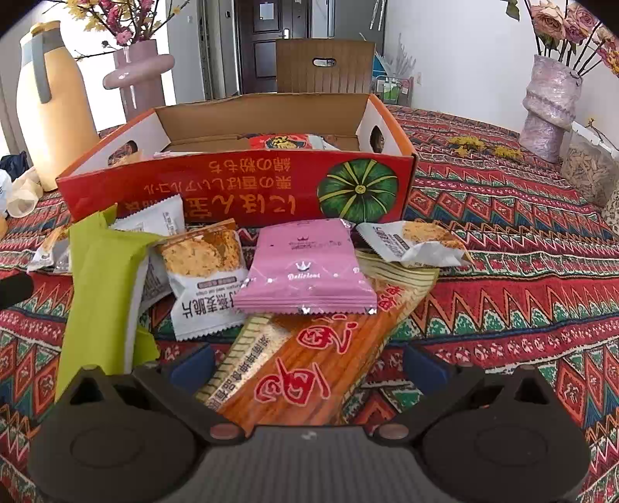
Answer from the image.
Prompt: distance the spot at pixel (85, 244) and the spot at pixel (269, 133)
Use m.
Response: 0.301 m

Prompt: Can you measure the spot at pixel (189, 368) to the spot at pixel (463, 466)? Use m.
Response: 0.097 m

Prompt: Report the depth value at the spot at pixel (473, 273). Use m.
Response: 0.196 m

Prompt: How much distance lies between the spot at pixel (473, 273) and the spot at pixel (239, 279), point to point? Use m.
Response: 0.170 m

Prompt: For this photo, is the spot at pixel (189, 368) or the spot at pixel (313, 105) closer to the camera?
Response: the spot at pixel (189, 368)

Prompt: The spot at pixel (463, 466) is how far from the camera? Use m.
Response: 0.040 m

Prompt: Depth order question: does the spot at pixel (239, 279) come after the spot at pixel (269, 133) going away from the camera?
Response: no

